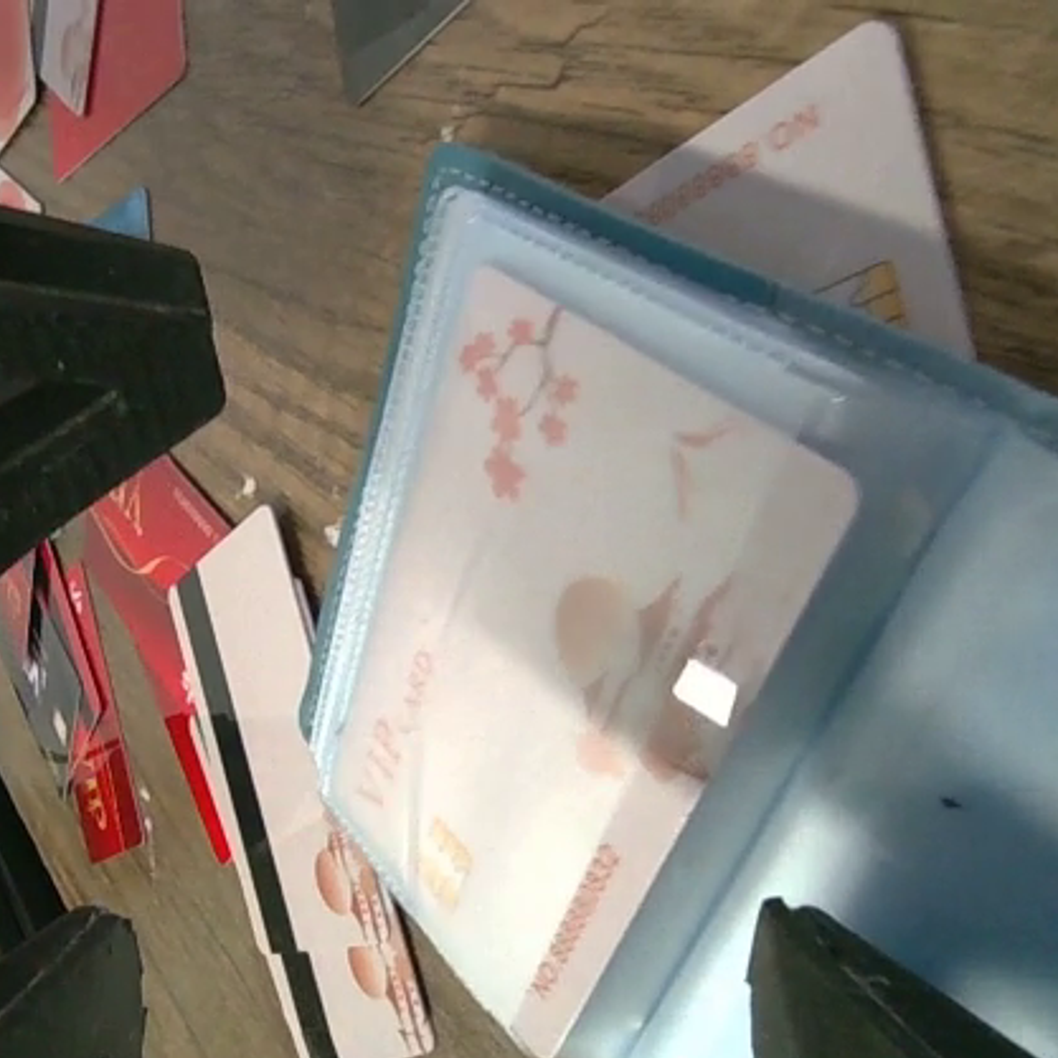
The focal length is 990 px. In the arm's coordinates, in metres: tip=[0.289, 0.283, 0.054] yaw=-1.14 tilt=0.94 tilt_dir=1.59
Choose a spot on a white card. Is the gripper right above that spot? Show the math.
White card: pixel (612, 539)
Where the gripper would land: (627, 899)
Error right in the image ≈ 0.000 m
Error up in the image ≈ 0.041 m
Image right, in the arm's axes = (cos(yaw), sin(yaw)) = (cos(-1.14), sin(-1.14)) = (0.418, -0.909)
Image up, in the arm's axes = (-sin(yaw), cos(yaw)) = (0.909, 0.418)
Move = error right × image right + error up × image up = 0.000 × (0.418, -0.909) + 0.041 × (0.909, 0.418) = (0.037, 0.017) m
Goal = tip + move = (0.289, 0.283) + (0.037, 0.017) = (0.326, 0.300) m
Length of the move = √(0.037² + 0.017²) = 0.041 m
Lined up (within 0.02 m)? 0.041 ≥ 0.02, so no
